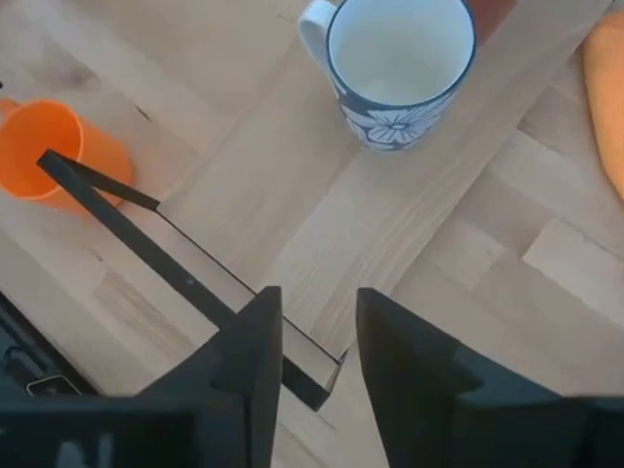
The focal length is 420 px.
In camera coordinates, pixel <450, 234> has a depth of 38 centimetres.
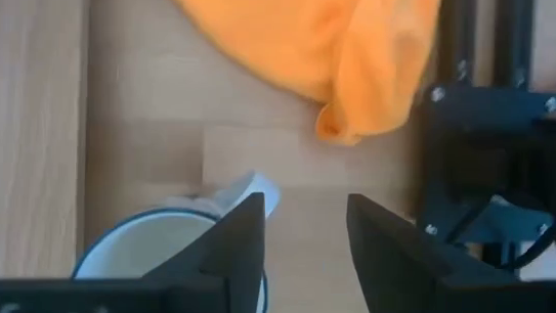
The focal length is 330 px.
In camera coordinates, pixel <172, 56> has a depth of 24 centimetres.
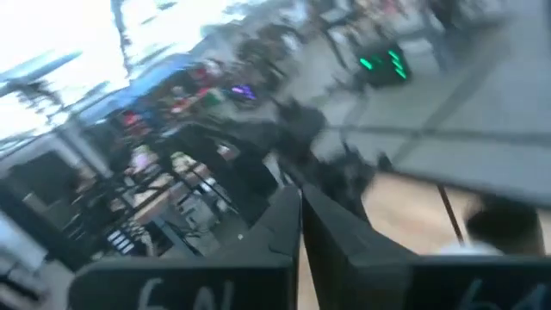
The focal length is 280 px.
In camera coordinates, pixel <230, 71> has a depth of 365 centimetres.
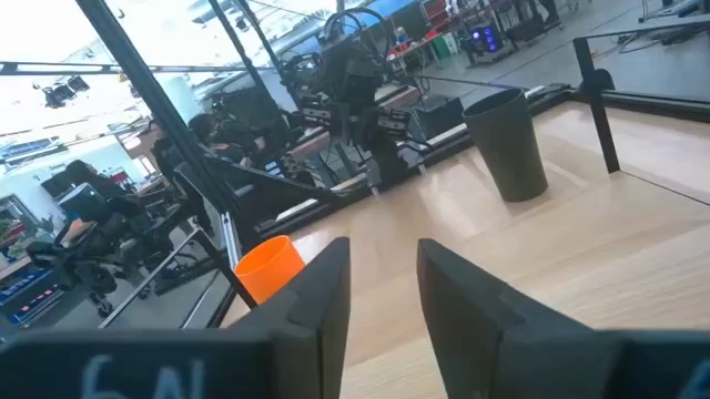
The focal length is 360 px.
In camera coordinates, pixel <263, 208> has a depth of 85 centimetres.
